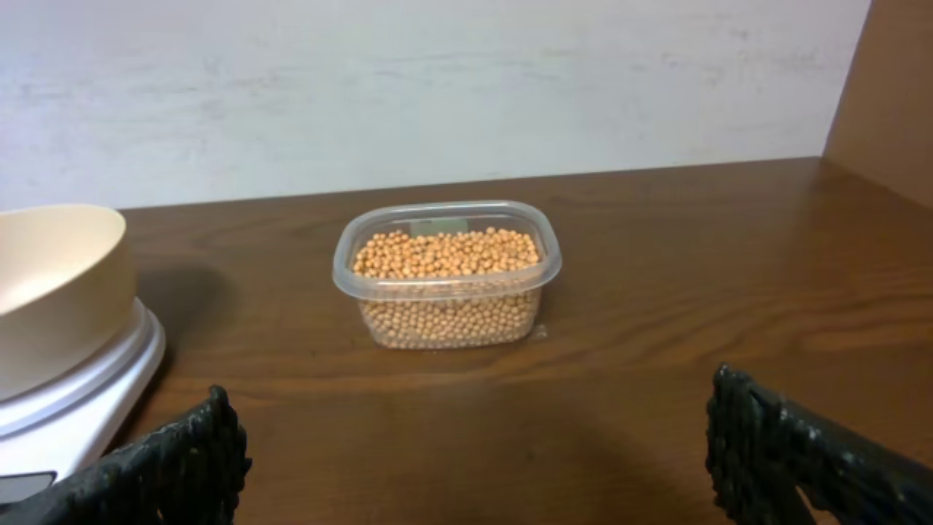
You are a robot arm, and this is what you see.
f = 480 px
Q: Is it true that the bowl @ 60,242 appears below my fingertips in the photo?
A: No.
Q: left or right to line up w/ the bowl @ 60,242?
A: Left.
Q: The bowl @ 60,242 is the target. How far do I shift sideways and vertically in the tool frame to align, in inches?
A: Left: 12.0 in, down: 2.5 in.
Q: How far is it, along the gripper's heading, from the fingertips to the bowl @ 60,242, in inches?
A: Approx. 9.9 in.
